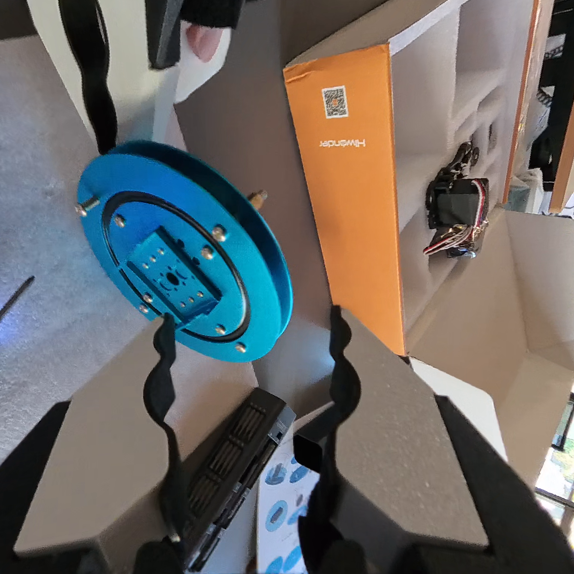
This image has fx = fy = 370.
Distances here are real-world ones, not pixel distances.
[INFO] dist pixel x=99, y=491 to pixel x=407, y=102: 44.1 centimeters
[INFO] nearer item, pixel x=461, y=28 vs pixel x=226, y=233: pixel x=226, y=233
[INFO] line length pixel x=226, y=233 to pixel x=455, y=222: 33.0 centimeters
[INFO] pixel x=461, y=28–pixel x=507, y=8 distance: 4.4 centimeters
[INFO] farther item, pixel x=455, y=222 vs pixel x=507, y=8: pixel x=507, y=8
